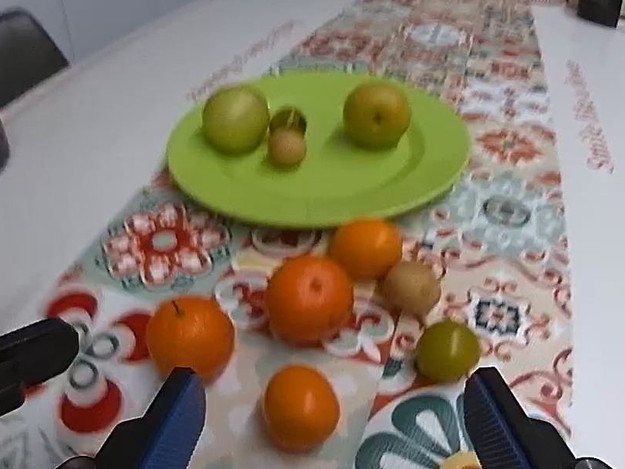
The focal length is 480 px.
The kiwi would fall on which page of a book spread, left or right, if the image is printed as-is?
right

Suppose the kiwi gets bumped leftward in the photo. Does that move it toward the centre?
yes

